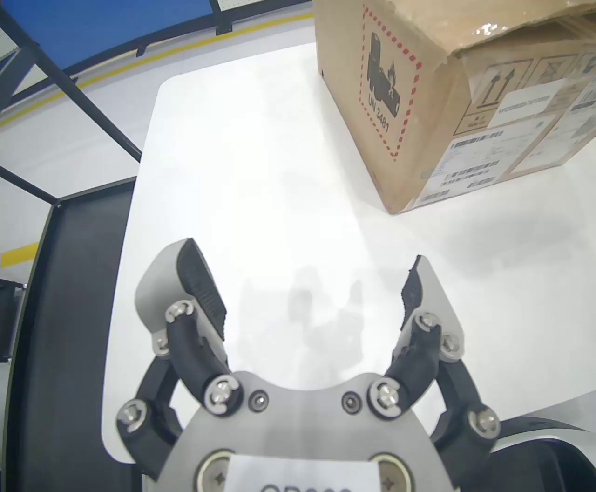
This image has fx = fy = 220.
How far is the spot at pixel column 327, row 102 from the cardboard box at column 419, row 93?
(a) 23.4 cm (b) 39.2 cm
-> (a)
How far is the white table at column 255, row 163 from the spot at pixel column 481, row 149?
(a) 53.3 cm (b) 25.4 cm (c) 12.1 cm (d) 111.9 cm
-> (b)
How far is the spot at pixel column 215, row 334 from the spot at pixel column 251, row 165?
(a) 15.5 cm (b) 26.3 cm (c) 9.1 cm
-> (b)
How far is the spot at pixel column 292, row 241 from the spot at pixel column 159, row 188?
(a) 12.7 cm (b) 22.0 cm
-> (b)
